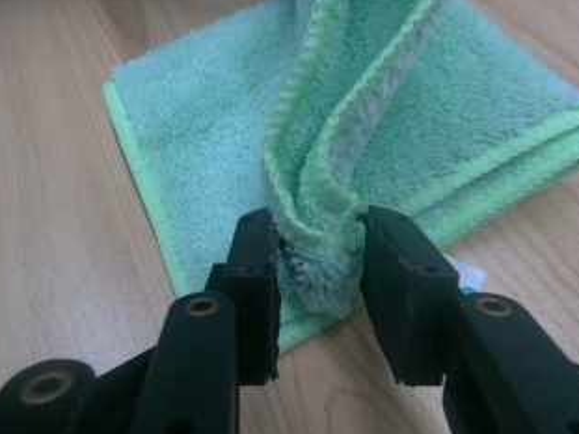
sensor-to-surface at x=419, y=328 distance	72 mm
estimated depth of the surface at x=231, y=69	158 mm
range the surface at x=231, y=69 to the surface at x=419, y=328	124 mm
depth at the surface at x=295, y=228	94 mm
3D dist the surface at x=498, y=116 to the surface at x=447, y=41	27 mm
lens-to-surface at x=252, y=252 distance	81 mm
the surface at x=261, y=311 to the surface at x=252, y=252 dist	13 mm
